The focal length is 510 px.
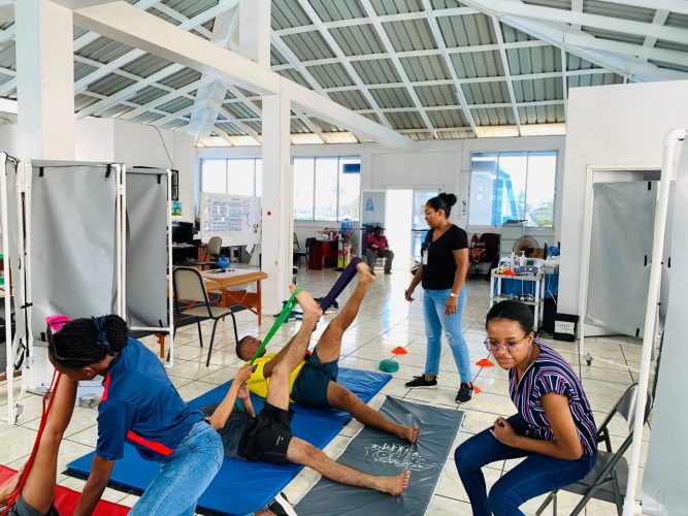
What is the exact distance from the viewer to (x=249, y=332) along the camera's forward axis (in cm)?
599

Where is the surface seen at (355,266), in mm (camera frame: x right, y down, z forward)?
(71, 55, 3215)

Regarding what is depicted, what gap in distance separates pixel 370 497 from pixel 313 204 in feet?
42.7

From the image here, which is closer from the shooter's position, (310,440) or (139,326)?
(310,440)

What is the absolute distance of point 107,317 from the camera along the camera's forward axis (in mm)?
1716

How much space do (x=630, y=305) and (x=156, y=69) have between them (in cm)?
1038

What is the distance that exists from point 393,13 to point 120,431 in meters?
9.14

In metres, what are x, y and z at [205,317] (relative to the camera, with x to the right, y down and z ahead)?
(-1.32, 0.57, 4.88)

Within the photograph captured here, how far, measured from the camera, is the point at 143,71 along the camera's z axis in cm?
1119

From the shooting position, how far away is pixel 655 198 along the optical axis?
4.99 meters

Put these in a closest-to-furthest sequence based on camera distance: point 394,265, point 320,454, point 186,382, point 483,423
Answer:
point 320,454 < point 483,423 < point 186,382 < point 394,265

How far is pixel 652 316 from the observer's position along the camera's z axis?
5.11 ft

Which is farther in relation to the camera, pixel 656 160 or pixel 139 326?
pixel 656 160

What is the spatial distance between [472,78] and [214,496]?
33.1 ft

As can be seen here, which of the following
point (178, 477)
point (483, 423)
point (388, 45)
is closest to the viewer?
point (178, 477)

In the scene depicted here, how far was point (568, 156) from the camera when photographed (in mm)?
5949

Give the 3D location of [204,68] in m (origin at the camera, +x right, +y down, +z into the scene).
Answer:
(-1.52, -2.07, 5.58)

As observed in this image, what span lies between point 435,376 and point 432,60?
802cm

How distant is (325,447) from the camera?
9.98 ft

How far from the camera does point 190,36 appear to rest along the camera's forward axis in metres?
5.20

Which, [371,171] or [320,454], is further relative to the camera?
[371,171]

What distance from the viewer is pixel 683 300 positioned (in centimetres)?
157

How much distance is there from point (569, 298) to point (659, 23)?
3.94m
